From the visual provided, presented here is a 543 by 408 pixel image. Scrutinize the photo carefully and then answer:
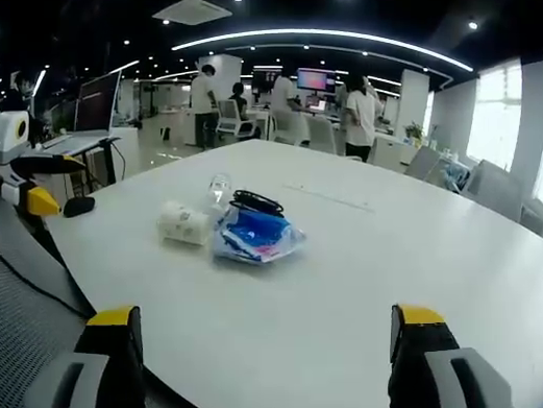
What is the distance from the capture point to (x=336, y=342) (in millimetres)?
220

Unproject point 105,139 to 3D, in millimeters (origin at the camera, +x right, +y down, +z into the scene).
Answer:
(-560, -229, 571)

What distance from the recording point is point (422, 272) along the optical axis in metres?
0.339

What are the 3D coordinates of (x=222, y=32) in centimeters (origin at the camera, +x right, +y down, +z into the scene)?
(-105.6, -387.2, 376.9)

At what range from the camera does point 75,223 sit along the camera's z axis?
1.201 ft

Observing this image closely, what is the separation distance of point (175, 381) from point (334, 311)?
0.713 feet

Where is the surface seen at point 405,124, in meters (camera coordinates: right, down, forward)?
(3.278, -1.962, 4.407)

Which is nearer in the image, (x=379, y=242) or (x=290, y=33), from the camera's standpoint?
(x=379, y=242)

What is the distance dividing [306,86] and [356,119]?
1452 millimetres

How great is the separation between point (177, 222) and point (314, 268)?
0.239 metres

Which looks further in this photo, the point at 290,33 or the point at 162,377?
the point at 290,33

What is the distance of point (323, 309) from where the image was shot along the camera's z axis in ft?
0.883

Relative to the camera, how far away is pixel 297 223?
0.468 meters

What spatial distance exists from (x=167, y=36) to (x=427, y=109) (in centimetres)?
655.7

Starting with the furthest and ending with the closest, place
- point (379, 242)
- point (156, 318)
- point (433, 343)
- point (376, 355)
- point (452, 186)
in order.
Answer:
1. point (452, 186)
2. point (379, 242)
3. point (156, 318)
4. point (376, 355)
5. point (433, 343)

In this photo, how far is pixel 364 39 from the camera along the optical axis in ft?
11.456

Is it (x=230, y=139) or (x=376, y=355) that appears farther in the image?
(x=230, y=139)

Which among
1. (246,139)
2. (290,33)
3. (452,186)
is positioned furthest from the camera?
(290,33)

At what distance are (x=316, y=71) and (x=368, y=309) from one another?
3.393 metres

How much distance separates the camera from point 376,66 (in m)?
4.467

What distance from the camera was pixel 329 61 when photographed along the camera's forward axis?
4888 millimetres

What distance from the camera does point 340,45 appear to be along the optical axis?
3.962 m

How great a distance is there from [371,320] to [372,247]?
7.34 inches
